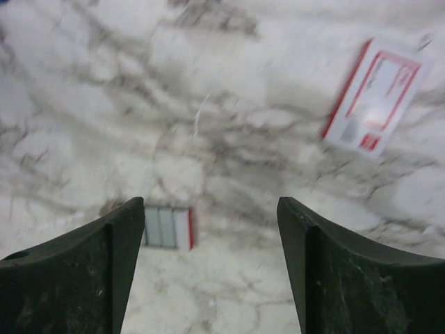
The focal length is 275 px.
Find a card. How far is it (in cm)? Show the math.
Location: (379, 94)
Endpoints: (350, 150), (401, 46)
Apparent size = sqrt((401 - 350)^2 + (150 - 46)^2) = 116 px
Actual size ≈ 7.1 cm
Depth = focal length * actual size / apparent size = 275 * 7.1 / 116 = 16.8 cm
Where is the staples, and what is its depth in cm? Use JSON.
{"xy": [167, 228], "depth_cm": 23.7}
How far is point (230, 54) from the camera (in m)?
0.19
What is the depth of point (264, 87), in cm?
19.5
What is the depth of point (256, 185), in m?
0.22
